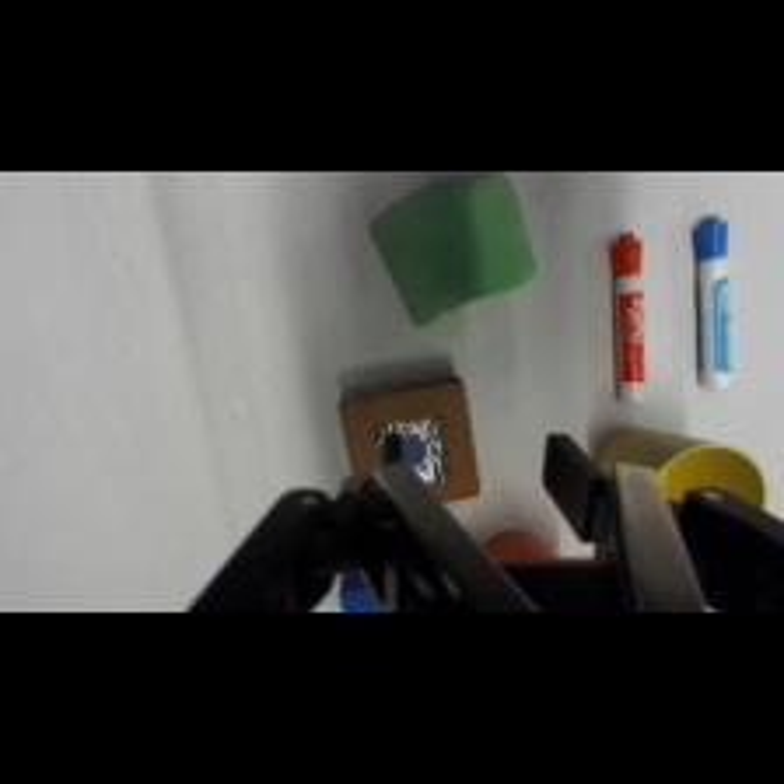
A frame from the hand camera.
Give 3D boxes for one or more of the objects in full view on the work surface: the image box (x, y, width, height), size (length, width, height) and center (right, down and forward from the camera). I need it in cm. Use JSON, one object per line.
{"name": "green block", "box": [371, 175, 165, 151], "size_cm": [10.1, 8.5, 2.9], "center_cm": [4.6, -10.4, 30.4]}

